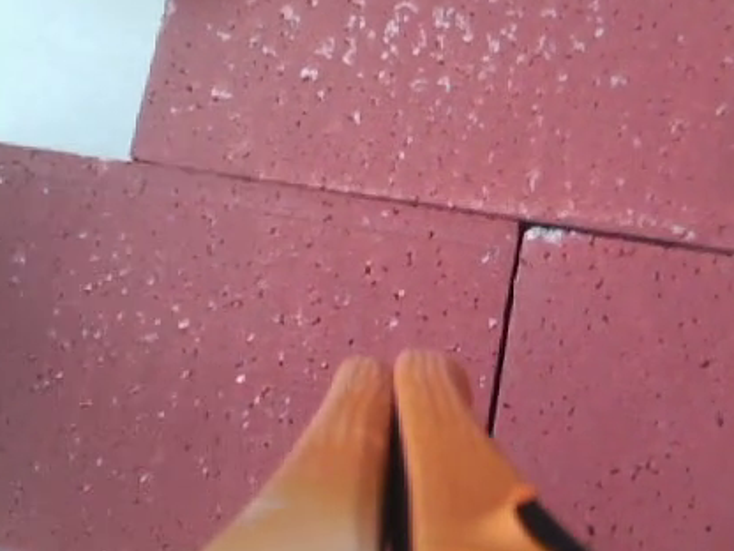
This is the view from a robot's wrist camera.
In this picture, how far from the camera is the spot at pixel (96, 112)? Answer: roughly 335 millimeters
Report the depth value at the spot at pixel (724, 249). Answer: roughly 228 millimeters
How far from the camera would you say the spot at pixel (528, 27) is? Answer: roughly 249 millimeters
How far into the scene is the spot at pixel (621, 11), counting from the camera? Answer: roughly 242 millimeters
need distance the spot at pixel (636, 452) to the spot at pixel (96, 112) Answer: roughly 230 millimeters
